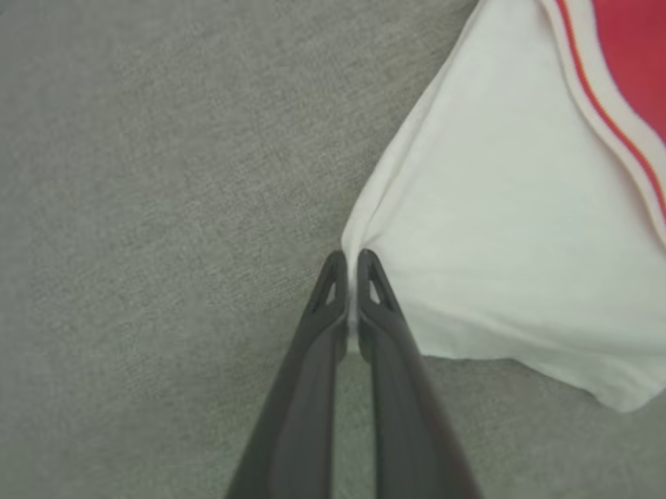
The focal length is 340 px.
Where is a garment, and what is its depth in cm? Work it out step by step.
Pixel: (501, 219)
Opposite edges: (421, 96), (628, 410)
Apparent span = √((628 − 421)² + (410 − 96)²) = 376 px
Actual span ≈ 13.0 cm
Distance = focal length × actual span ÷ apparent span = 340 × 13.0 ÷ 376 = 11.8 cm
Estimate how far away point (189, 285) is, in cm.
13.5
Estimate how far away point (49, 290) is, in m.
0.15
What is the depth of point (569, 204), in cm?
11.3
